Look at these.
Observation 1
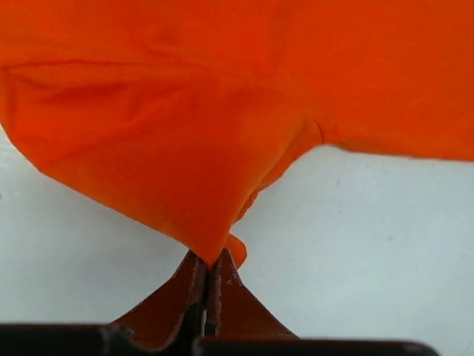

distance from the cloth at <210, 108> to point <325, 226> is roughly 12.6 cm
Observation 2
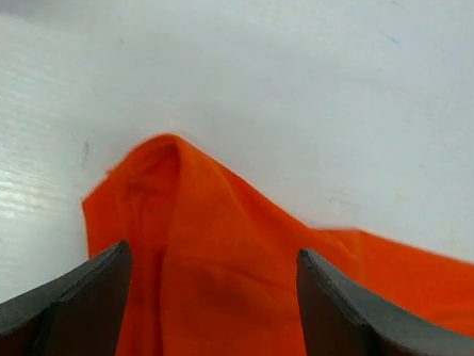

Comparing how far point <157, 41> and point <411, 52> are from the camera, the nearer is point <157, 41>.
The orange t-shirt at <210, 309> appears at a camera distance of 23.5 cm.
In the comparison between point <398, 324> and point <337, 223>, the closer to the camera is point <398, 324>.
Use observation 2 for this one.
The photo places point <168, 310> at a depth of 22.3 cm.
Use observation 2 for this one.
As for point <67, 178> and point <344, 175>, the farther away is point <344, 175>.
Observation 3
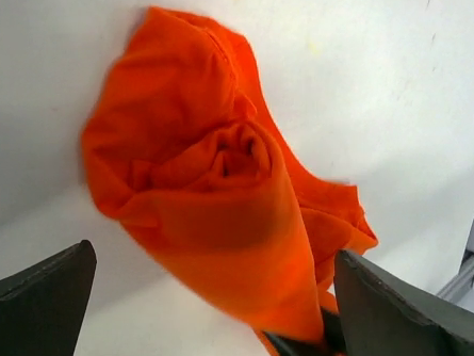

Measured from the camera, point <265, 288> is 18.6 cm away.
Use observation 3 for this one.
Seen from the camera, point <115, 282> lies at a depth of 21.2 cm.
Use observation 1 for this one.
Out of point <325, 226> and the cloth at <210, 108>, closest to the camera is the cloth at <210, 108>.
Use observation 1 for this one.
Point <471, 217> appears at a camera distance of 38.7 cm.
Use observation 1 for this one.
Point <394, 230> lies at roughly 34.4 cm from the camera.
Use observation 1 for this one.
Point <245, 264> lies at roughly 28.7 cm from the camera.
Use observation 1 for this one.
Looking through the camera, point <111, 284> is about 24.6 cm away.
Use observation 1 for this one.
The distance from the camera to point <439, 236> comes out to 37.0 cm.
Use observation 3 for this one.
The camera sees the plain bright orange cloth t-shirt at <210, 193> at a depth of 17.3 cm.
